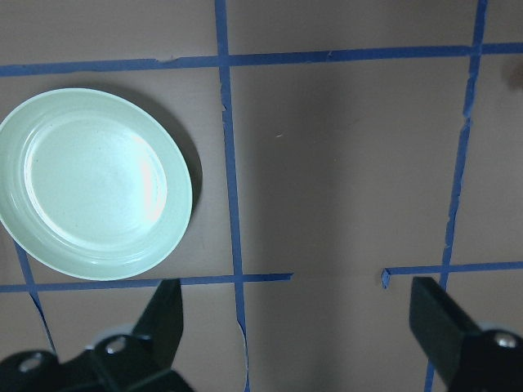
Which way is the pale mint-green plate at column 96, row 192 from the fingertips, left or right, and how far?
194 mm to the left

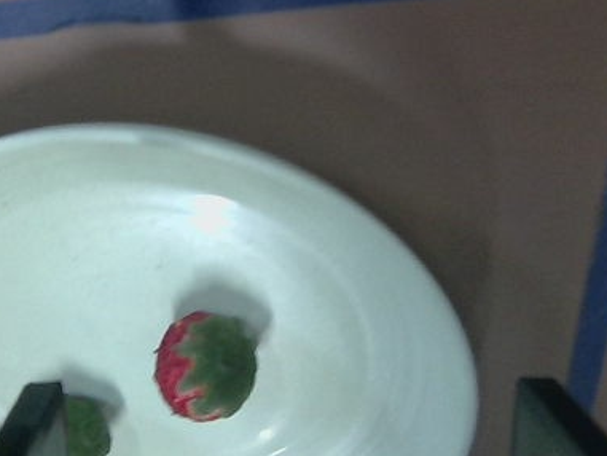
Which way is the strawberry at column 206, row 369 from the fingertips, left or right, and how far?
20 mm to the left

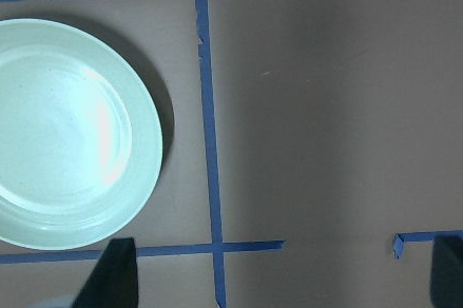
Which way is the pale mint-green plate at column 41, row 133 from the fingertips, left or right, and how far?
193 mm to the left

